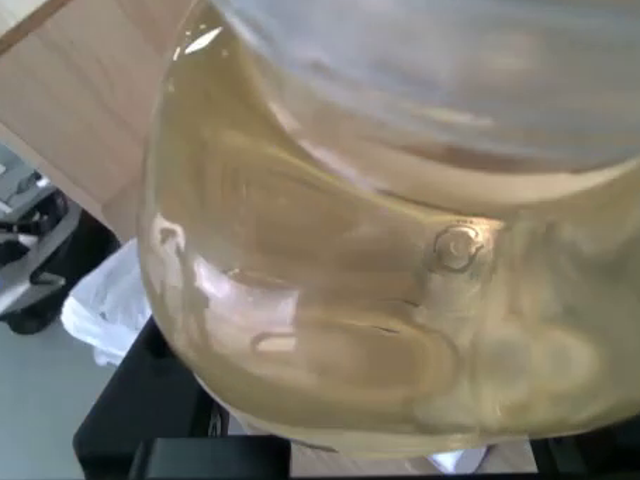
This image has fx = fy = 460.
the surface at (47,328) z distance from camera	1840 mm
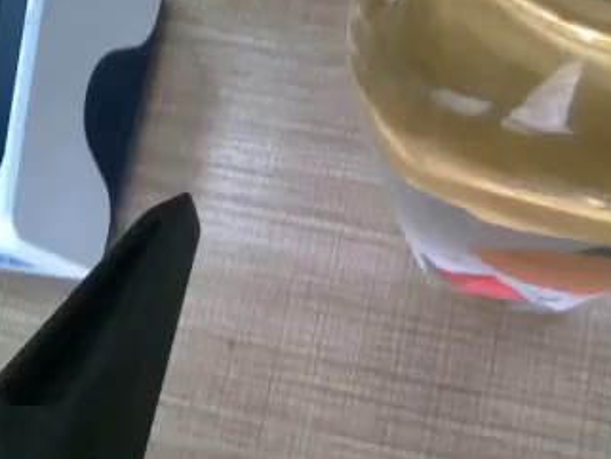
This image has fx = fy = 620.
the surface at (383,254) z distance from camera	216 mm
